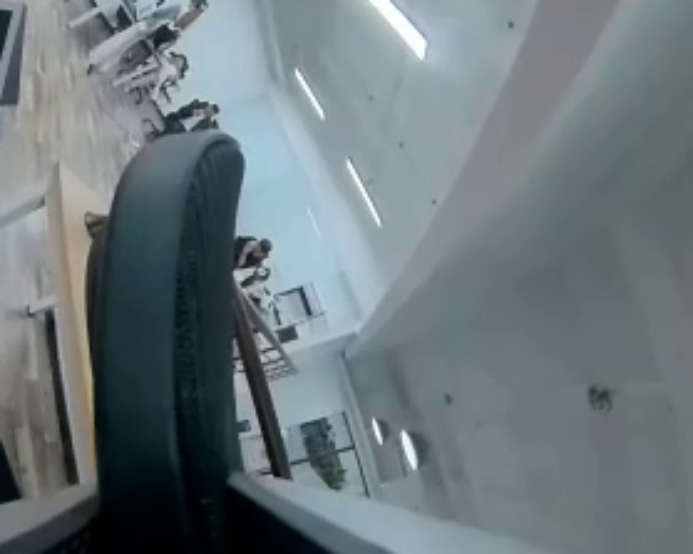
From where this photo was taken, how far away is pixel <321, 396> in feet? Answer in JSON. Answer: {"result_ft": 19.7}
Is the separation between pixel <229, 105> and the camera under 50 ft? Answer in JSON. Answer: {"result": true}
How far from the camera would you say pixel <500, 331> is in feet? Answer in JSON. Answer: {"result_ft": 14.0}
For pixel <485, 376> and pixel <95, 78>, whose distance to the camera is larger? Answer in JSON. Answer: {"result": "pixel <485, 376>"}
Give me the depth of pixel <88, 48>. Give it in feet. Answer in JSON. Answer: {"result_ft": 11.4}
